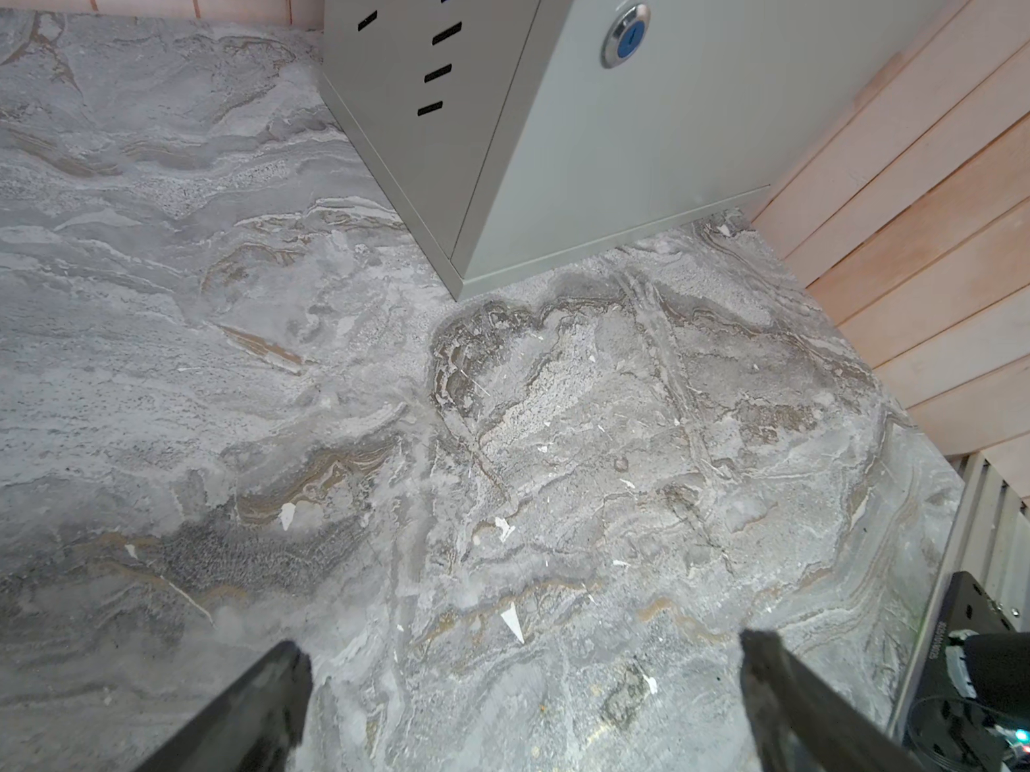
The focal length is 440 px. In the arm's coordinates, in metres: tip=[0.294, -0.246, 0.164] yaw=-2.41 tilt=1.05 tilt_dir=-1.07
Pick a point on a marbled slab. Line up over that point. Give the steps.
Marbled slab: at (615, 448)
Going straight down, the gripper lands at: (402, 681)
Error right in the picture ≈ 0.137 m
Error up in the picture ≈ 0.139 m
Picture right, in the arm's axes = (cos(yaw), sin(yaw)) = (cos(-2.41), sin(-2.41)) = (-0.744, -0.668)
Picture up, in the arm's axes = (-sin(yaw), cos(yaw)) = (0.668, -0.744)
Move = error right * picture right + error up * picture up = 0.137 * (-0.744, -0.668) + 0.139 * (0.668, -0.744) = (-0.009, -0.195) m
New position = tip + move = (0.294, -0.246) + (-0.009, -0.195) = (0.285, -0.441) m
Length of the move = sqrt((-0.009)^2 + (-0.195)^2) = 0.195 m
Already lined up (within 0.02 m)? 0.195 >= 0.02, so no
